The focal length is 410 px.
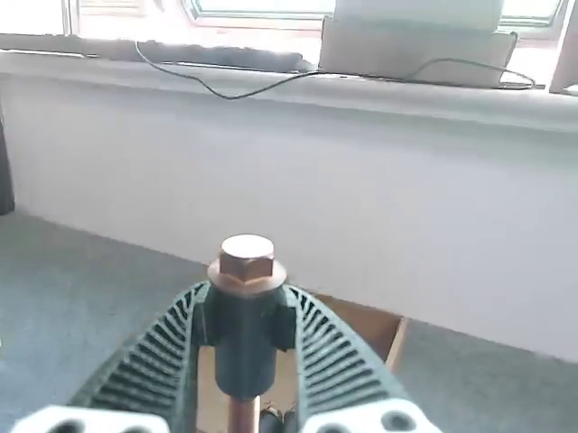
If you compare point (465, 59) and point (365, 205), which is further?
point (365, 205)

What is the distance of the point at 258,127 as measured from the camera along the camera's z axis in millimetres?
484

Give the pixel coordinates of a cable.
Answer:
[229, 97]

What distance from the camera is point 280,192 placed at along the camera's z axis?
503mm

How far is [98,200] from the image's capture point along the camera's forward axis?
0.627 m

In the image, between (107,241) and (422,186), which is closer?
(422,186)

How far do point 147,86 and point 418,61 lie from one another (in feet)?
1.051

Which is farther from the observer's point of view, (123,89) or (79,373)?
(123,89)

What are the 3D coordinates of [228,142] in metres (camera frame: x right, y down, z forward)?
(-0.084, -0.092, 0.506)

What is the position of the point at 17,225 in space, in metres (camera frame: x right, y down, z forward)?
(-0.465, 0.015, 0.682)

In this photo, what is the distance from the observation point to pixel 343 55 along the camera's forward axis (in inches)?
15.79

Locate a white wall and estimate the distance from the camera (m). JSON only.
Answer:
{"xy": [361, 172], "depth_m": 0.454}

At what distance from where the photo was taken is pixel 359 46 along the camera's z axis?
39.4 centimetres

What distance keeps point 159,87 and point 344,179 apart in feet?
0.825

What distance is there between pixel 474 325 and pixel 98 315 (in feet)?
1.397

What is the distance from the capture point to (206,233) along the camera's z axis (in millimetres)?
569

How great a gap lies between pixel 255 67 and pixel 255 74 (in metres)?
0.016

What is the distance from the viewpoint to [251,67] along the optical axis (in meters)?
0.457

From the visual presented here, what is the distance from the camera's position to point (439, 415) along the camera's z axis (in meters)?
0.358
